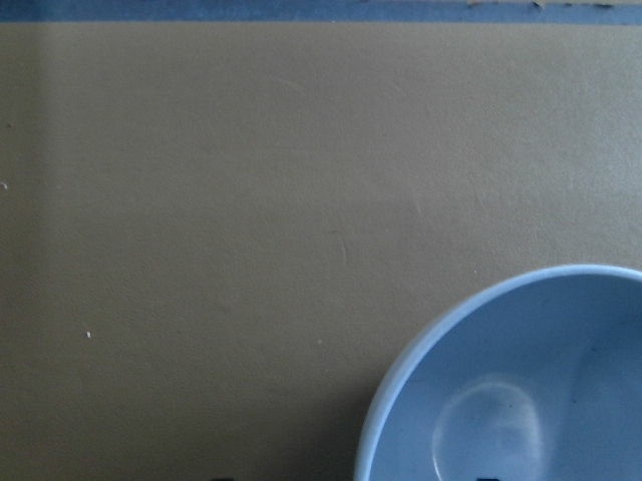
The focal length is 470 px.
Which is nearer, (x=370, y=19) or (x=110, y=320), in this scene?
(x=110, y=320)

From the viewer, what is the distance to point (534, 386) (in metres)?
0.179

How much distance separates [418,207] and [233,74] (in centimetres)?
9.2

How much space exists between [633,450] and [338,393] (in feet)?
0.363

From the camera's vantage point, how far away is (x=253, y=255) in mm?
180

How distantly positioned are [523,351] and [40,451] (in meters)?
0.179

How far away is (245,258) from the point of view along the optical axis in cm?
17.9

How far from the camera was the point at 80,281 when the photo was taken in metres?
0.172

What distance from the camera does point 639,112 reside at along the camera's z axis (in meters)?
0.205

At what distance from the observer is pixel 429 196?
7.48 inches

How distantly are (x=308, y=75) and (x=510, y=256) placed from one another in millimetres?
110

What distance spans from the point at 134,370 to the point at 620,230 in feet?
0.668

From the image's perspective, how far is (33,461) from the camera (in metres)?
0.164

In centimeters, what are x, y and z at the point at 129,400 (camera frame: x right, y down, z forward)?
(-7.0, 5.7, 17.0)

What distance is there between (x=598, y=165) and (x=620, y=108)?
0.095 ft

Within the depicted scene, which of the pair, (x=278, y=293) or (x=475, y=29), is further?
(x=475, y=29)

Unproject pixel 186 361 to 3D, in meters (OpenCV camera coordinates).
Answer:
(-0.050, 0.044, 0.173)

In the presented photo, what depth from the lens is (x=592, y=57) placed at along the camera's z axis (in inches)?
8.06

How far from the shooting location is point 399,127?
0.192m

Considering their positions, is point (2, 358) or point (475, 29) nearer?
point (2, 358)

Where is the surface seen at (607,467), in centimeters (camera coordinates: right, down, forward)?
(10.7, 8.4, 17.4)
